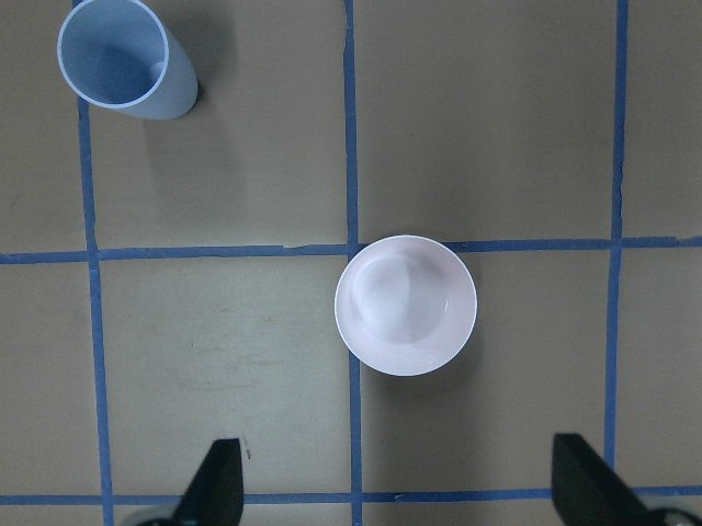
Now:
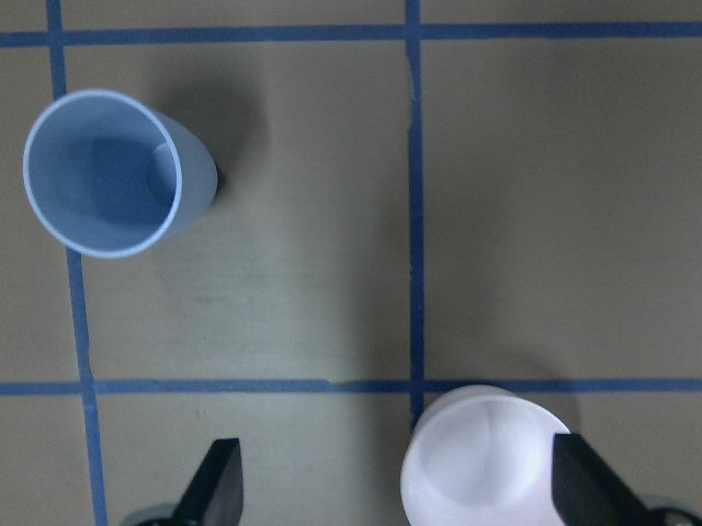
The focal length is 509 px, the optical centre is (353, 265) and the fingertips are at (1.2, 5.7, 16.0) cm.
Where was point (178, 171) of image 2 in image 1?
[166, 53]
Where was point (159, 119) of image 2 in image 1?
[158, 19]
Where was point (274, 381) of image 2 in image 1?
[241, 247]
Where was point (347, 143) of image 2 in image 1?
[297, 61]
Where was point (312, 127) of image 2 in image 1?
[270, 50]
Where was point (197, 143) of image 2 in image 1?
[183, 52]
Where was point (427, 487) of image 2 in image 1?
[361, 327]
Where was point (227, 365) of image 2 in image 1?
[203, 235]
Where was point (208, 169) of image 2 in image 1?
[190, 73]
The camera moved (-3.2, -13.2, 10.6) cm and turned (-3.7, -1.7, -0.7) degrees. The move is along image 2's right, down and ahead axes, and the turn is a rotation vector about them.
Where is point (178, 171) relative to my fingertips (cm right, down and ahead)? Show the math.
Match in image 1: (166, 53)
Lens distortion: small
Corrected for the turn = (166, 53) rotated by (3.7, 1.7, 0.7) degrees = (181, 14)
Disparity in y = 14 − 171 = -157 px
Pixels from centre = 14 − 265 = -251 px
Depth = (focal length × move down − pixels from centre × move ahead) ÷ disparity = (509 × (-13.2) − (-251) × 10.6) ÷ (-157) = (-6718.8 − (-2660.6)) ÷ (-157) = -4058.2 ÷ (-157) = 25.8 cm
Right of the camera = (x − centre x) × depth ÷ focal length = (178 − 353) × 25.8 ÷ 509 = -8.9 cm
Down from the camera = (y − centre y) × depth ÷ focal length = (171 − 265) × 25.8 ÷ 509 = -4.8 cm
Offset = (right, down, depth) − fingertips = (-8.9, -4.8, 25.8) − (1.2, 5.7, 16.0) = (-10.1, -10.5, 9.8) cm
Is that point where the fingertips would close? no
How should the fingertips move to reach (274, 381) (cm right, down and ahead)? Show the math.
Match in image 1: (241, 247)
Lens distortion: small
Corrected for the turn = (241, 247) rotated by (3.7, 1.7, 0.7) degrees = (257, 213)
Disparity in y = 213 − 381 = -168 px
Pixels from centre = 213 − 265 = -52 px
Depth = (focal length × move down − pixels from centre × move ahead) ÷ disparity = (509 × (-13.2) − (-52) × 10.6) ÷ (-168) = (-6718.8 − (-551.2)) ÷ (-168) = -6167.6 ÷ (-168) = 36.7 cm
Right of the camera = (x − centre x) × depth ÷ focal length = (274 − 353) × 36.7 ÷ 509 = -5.7 cm
Down from the camera = (y − centre y) × depth ÷ focal length = (381 − 265) × 36.7 ÷ 509 = 8.4 cm
Offset = (right, down, depth) − fingertips = (-5.7, 8.4, 36.7) − (1.2, 5.7, 16.0) = (-6.9, 2.7, 20.7) cm
Is that point where the fingertips would close? no
